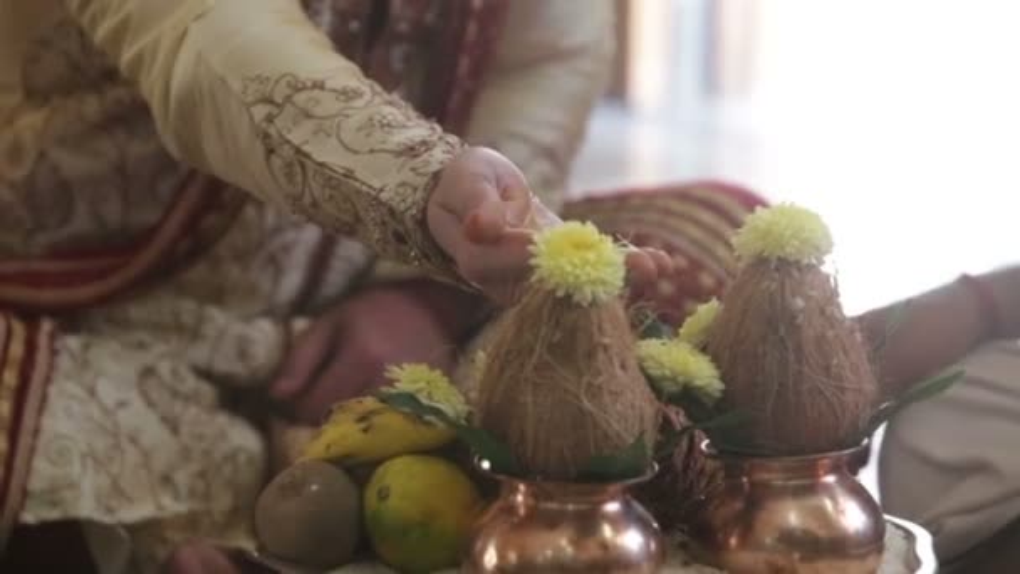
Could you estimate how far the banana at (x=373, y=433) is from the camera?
173.8 cm
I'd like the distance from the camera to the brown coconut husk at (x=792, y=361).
164.3 cm
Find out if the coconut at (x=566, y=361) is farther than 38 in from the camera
yes
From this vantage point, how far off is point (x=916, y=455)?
204.2 cm
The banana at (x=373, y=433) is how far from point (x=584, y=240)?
22.6 cm
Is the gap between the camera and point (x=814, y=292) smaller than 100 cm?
no
